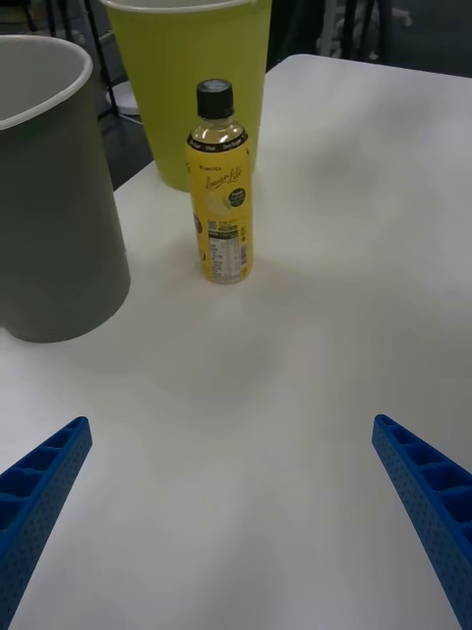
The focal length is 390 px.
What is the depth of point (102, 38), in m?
2.81
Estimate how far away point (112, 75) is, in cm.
264.6
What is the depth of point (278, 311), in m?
0.43
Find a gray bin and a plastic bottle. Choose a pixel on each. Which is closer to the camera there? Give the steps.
Gray bin: at (48, 198), depth: about 29.3 cm
Plastic bottle: at (221, 188), depth: about 35.2 cm
Compare the depths: 29.3 < 35.2
Closer to the camera: gray bin
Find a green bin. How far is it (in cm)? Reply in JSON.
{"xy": [188, 88], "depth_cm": 44.8}
